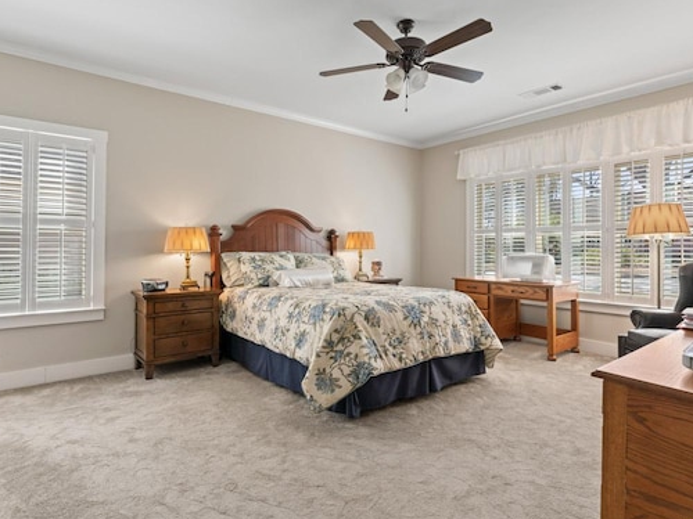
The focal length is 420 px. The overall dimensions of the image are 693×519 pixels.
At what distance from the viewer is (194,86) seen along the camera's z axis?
408 cm

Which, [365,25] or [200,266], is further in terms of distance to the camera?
[200,266]

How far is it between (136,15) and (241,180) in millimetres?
1910

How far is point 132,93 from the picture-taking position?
3827 mm

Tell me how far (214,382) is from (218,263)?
4.18ft

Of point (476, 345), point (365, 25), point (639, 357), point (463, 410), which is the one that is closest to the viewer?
point (639, 357)

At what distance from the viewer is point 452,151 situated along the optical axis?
19.4ft

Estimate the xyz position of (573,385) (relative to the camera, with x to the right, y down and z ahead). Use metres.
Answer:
(1.80, 1.01, 3.44)

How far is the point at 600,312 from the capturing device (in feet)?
14.7

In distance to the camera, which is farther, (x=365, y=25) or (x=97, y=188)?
(x=97, y=188)

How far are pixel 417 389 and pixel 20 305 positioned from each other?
317 cm

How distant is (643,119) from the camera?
13.5 feet

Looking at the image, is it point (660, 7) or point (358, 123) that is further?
point (358, 123)

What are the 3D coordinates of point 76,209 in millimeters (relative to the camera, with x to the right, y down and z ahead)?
(-2318, -428, 3547)

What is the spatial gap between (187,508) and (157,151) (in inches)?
127

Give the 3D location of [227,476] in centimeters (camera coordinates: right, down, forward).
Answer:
(-58, 106, 204)

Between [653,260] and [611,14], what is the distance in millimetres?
2354

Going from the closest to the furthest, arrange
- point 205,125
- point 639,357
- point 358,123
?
1. point 639,357
2. point 205,125
3. point 358,123

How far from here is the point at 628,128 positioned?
4.22 meters

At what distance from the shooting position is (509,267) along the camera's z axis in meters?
4.78

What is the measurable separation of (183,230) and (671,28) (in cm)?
412

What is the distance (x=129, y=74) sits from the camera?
3.76 m

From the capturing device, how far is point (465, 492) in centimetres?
195
